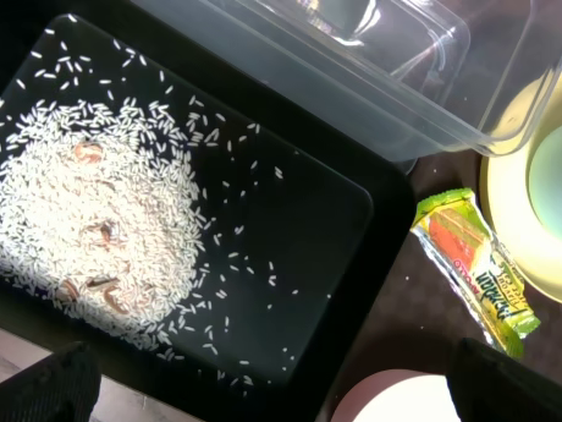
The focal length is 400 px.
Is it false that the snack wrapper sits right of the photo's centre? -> No.
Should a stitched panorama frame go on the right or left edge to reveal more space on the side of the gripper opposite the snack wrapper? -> Left.
